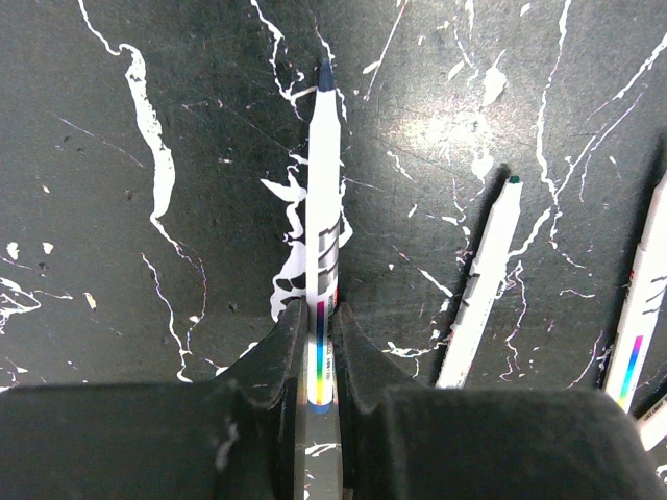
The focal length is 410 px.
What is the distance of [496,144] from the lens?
11.4 centimetres

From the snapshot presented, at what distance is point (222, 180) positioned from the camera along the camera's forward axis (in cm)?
11.9

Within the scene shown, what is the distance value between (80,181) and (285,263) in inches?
2.58

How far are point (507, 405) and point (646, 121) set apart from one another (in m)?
0.117

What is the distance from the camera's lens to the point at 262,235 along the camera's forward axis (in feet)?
0.429

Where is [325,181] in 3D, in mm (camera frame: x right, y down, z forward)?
(0, -20, 113)

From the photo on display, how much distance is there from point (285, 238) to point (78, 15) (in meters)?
0.077

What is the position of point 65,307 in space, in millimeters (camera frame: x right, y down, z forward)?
(-95, 20, 148)

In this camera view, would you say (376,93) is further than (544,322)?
No

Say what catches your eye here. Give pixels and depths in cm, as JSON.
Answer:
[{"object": "bench", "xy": [126, 313], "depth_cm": 15.0}]

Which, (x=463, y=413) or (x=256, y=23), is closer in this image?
(x=463, y=413)

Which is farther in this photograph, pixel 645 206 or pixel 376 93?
pixel 645 206

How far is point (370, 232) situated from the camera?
0.130m

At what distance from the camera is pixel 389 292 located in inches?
5.70

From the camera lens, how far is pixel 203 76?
10.2 cm

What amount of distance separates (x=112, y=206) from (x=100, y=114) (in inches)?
1.12

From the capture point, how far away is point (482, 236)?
0.430 ft

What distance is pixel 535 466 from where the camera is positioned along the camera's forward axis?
0.030m
